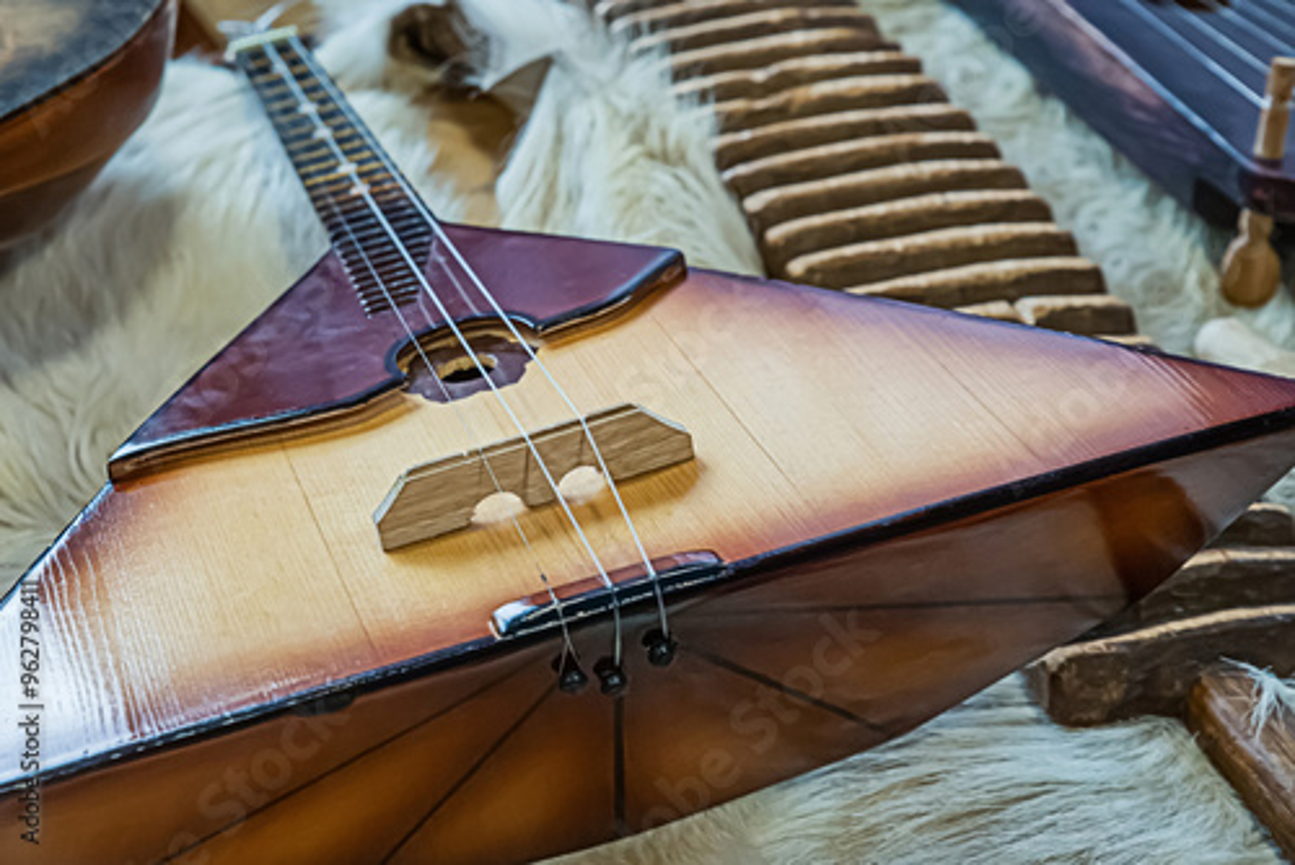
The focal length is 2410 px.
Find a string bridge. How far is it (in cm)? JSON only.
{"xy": [521, 475], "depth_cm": 86.8}
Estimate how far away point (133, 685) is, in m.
0.82
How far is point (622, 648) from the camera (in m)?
0.83
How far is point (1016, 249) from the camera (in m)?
1.20
